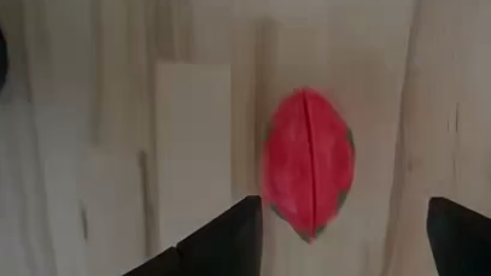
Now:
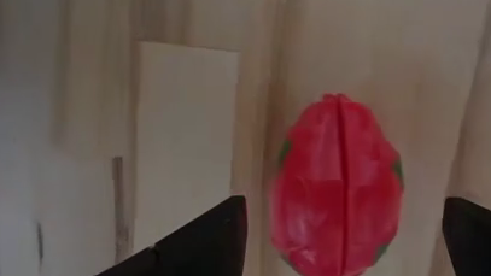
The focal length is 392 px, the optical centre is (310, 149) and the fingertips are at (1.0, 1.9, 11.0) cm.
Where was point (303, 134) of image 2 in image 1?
[280, 121]
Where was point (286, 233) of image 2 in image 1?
[274, 189]
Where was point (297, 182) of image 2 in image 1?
[278, 157]
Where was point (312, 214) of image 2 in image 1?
[290, 177]
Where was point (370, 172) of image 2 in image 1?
[329, 144]
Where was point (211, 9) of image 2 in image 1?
[208, 34]
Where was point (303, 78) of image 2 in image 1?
[279, 79]
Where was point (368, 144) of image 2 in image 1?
[326, 123]
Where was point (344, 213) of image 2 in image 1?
[312, 175]
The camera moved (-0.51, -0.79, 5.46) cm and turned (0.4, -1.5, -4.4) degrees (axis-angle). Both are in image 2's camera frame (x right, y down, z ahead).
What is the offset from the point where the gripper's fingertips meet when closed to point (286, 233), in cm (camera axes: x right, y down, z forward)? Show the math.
Match in image 1: (274, 189)
Lens distortion: small
With the camera's turn undone = (274, 189) rotated by (-0.4, 1.5, 4.4) degrees = (281, 189)
Disparity in y = 189 - 233 = -44 px
Pixels from centre = 189 - 149 = 40 px
Depth = (focal length × move down - pixels from centre × move ahead) / disparity = (392 × (-0.79) - 40 × 5.46) / (-44) = (-309.68 - 218.4) / (-44) = -528.08 / (-44) = 12.0 cm
Right of the camera = (x - centre x) × depth / focal length = (286 - 310) × 12.0 / 392 = -0.7 cm
Down from the camera = (y - centre y) × depth / focal length = (233 - 149) × 12.0 / 392 = 2.6 cm
Offset = (right, down, depth) - fingertips = (-0.7, 2.6, 12.0) - (1.0, 1.9, 11.0) = (-1.7, 0.7, 1.0) cm
If I closed now, would that point be between the fingertips? maybe
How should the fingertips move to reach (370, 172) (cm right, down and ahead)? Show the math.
Match in image 1: (329, 144)
Lens distortion: small
With the camera's turn undone = (329, 144) rotated by (-0.4, 1.5, 4.4) degrees = (340, 149)
Disparity in x = 340 - 370 = -30 px
Pixels from centre = 340 - 310 = 30 px
Depth = (focal length × move right - pixels from centre × move ahead) / disparity = (392 × (-0.51) - 30 × 5.46) / (-30) = (-199.92 - 163.8) / (-30) = -363.72 / (-30) = 12.1 cm
Right of the camera = (x - centre x) × depth / focal length = (370 - 310) × 12.1 / 392 = 1.9 cm
Down from the camera = (y - centre y) × depth / focal length = (172 - 149) × 12.1 / 392 = 0.7 cm
Offset = (right, down, depth) - fingertips = (1.9, 0.7, 12.1) - (1.0, 1.9, 11.0) = (0.9, -1.2, 1.1) cm
If I closed now, would that point be between the fingertips? maybe
